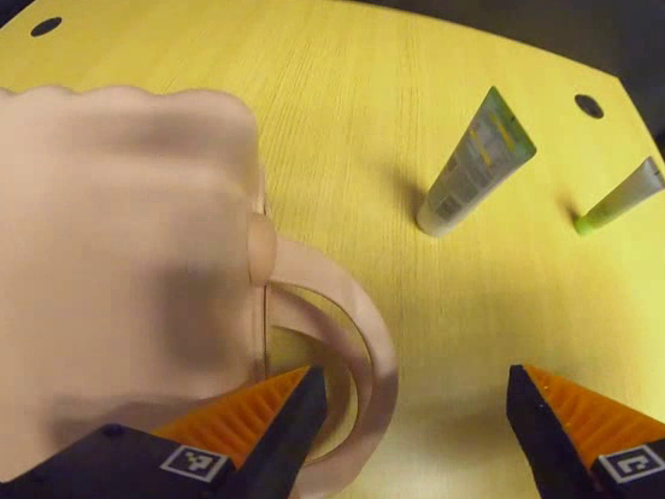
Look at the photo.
What is the depth value of pixel 512,21? (in millimeters) Answer: 427 mm
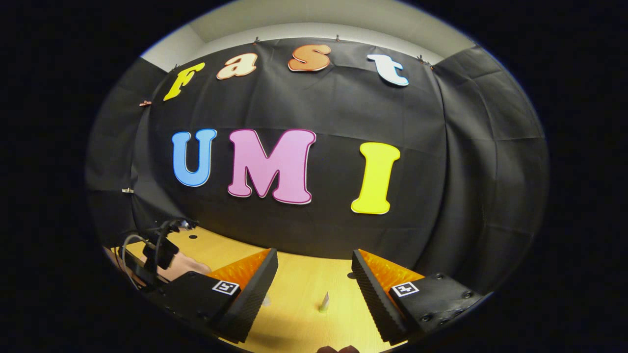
What is the depth value of pixel 221,276? (in millimeters) Answer: 74 mm
